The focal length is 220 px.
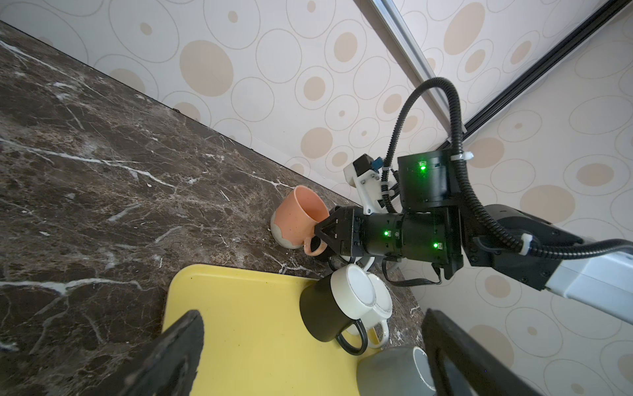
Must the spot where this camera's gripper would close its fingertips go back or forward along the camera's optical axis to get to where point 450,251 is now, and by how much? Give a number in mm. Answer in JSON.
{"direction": "forward", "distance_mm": 155}

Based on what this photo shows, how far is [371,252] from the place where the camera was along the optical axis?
0.316 meters

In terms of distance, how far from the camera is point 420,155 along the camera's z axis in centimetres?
24.9

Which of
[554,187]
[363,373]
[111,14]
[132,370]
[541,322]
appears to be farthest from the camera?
[554,187]

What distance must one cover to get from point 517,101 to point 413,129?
0.341 m

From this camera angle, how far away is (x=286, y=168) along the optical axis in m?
0.653

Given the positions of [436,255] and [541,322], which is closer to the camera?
[436,255]

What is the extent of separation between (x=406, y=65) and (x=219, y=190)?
1.847 feet

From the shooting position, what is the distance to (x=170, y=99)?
492 millimetres

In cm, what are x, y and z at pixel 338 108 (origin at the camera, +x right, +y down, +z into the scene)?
(7.0, -24.1, 63.0)

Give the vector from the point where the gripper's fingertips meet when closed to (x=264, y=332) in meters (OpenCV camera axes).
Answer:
(-0.066, 0.121, 0.211)

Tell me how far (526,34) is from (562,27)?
0.125m

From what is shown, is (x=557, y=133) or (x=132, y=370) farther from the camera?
(x=557, y=133)

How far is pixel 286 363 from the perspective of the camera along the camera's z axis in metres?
0.299

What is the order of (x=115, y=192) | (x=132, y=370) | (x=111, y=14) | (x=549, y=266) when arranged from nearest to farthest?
1. (x=132, y=370)
2. (x=549, y=266)
3. (x=115, y=192)
4. (x=111, y=14)

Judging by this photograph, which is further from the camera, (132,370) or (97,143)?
(97,143)

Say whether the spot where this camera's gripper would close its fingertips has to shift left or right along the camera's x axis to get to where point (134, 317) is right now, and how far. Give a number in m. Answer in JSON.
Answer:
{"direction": "left", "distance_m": 0.181}

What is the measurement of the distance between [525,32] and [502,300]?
2.299 feet

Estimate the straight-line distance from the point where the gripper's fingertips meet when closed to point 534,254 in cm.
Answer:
23.2

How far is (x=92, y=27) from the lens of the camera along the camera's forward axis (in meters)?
0.385

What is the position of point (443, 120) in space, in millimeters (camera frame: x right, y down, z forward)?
(441, -249, 748)

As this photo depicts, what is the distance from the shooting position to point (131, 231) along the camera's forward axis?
0.272 metres

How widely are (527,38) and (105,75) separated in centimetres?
103.5

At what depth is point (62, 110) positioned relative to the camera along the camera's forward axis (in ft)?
1.006

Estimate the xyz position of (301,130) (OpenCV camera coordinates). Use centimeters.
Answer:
(-3.6, -18.7, 64.5)

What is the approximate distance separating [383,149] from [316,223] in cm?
50.4

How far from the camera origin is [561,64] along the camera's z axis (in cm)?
67.2
